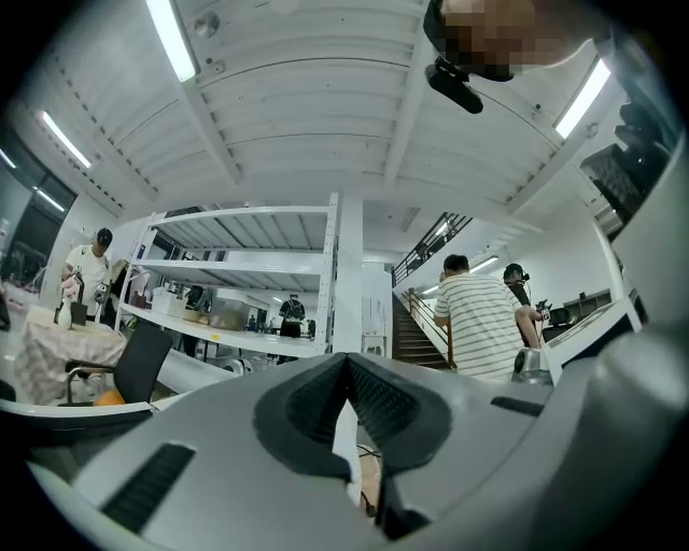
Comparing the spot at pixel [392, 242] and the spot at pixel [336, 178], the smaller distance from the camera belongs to the spot at pixel [336, 178].
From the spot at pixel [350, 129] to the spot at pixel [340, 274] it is 1.39 metres.
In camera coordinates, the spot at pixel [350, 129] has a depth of 1.25 metres.
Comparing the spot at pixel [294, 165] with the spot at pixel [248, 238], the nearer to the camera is the spot at pixel [248, 238].
